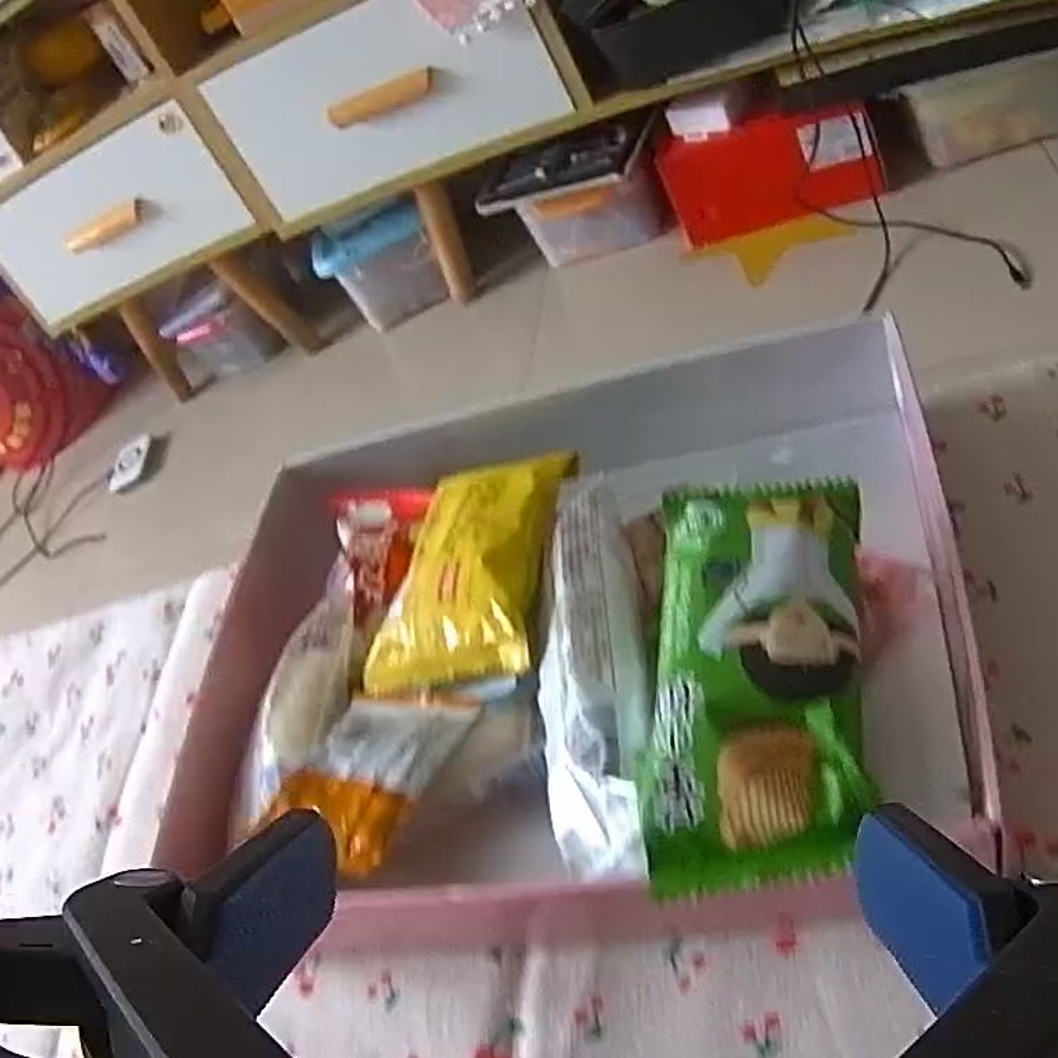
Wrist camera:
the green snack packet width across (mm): 49
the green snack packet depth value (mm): 232
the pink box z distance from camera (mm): 374
